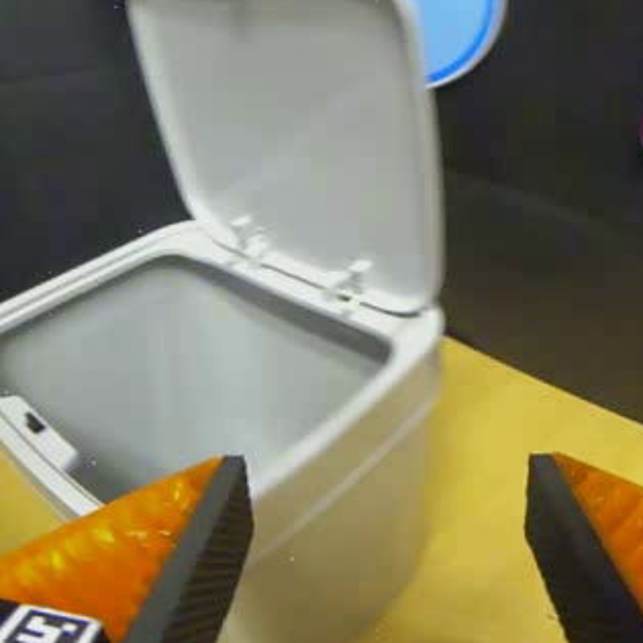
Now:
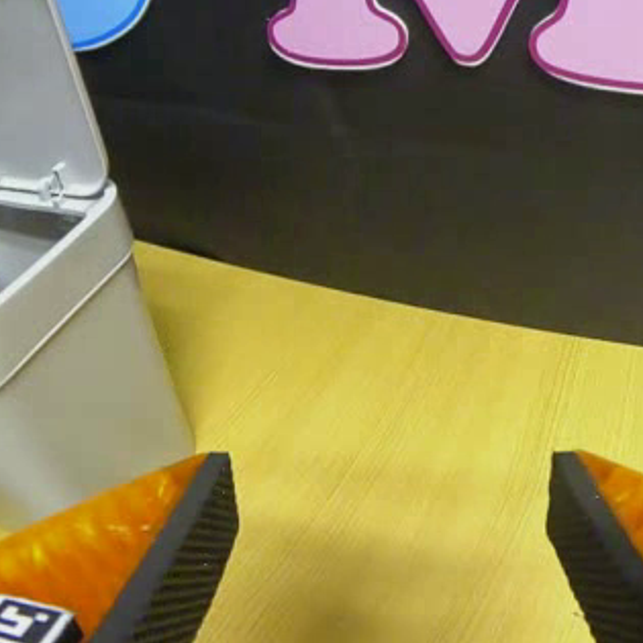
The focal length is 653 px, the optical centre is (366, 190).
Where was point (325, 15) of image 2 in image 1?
out of view
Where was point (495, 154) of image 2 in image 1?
out of view
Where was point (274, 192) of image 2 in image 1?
[590, 307]
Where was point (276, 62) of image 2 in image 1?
out of view
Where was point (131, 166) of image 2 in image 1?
hidden
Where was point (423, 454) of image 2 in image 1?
out of view
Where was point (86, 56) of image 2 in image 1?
hidden
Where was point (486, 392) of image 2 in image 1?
out of view
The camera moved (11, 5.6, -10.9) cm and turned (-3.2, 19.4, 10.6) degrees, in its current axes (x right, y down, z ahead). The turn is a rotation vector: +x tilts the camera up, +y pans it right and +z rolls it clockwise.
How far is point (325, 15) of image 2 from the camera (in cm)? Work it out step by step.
Match in image 1: out of view, so can't triangulate
Depth by eye: about 48.7 cm
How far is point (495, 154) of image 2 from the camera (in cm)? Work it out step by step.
Match in image 1: out of view, so can't triangulate
Depth by eye: about 51.3 cm
